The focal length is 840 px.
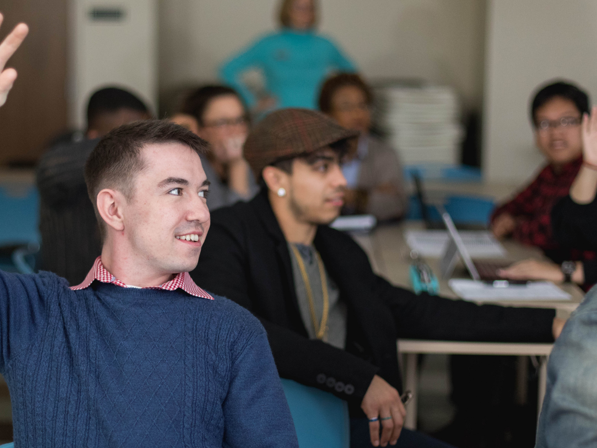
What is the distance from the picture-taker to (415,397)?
7.56ft

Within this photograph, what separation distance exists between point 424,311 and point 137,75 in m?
4.11

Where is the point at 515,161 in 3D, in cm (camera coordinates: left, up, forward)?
(-134, 39, 528)

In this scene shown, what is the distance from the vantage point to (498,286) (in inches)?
95.0

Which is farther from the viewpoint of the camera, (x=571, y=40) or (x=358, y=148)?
(x=571, y=40)

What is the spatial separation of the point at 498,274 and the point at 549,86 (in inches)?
44.0

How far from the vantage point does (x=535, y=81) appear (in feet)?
17.0

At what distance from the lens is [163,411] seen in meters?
1.17

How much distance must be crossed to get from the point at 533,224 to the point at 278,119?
5.03 feet

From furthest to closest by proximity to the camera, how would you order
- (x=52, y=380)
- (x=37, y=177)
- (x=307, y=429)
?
(x=37, y=177) → (x=307, y=429) → (x=52, y=380)

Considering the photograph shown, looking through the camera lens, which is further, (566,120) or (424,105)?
(424,105)

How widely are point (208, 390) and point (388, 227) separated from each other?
2.54 meters

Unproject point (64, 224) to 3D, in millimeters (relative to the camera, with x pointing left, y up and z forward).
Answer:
(691, 0, 2435)

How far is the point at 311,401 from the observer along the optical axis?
1.68m

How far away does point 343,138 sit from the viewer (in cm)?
199

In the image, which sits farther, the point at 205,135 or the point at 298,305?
the point at 205,135

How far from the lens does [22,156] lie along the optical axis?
19.5 ft

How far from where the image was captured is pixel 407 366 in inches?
90.9

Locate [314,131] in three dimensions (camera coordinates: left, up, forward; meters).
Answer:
(-0.04, 0.22, 1.97)

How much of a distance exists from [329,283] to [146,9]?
412 cm

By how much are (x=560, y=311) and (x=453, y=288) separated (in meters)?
0.31

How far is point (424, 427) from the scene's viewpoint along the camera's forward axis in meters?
3.21

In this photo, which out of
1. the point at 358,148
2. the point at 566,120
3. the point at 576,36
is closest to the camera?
the point at 566,120
